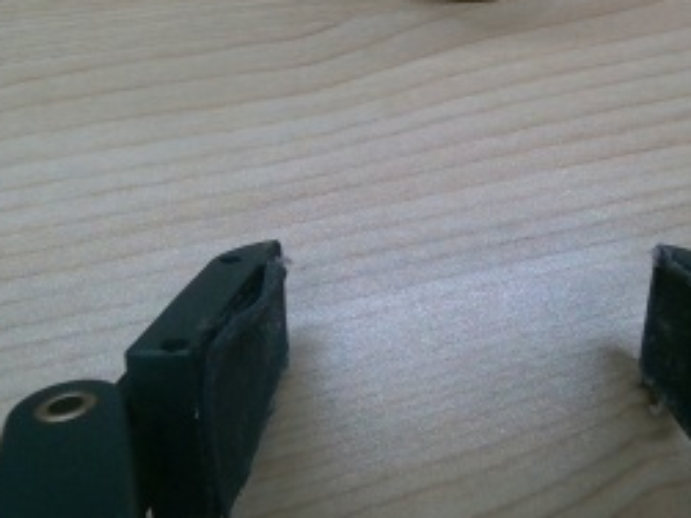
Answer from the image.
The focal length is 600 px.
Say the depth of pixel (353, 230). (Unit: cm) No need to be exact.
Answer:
Maybe 12 cm.
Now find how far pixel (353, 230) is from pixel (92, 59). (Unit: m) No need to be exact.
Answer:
That's roughly 0.08 m.
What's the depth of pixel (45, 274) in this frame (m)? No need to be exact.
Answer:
0.12 m or so.
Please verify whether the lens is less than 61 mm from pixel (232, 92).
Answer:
No.
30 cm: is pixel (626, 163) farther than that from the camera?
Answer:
No.
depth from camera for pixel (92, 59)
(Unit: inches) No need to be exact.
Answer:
The camera is 6 in from pixel (92, 59).
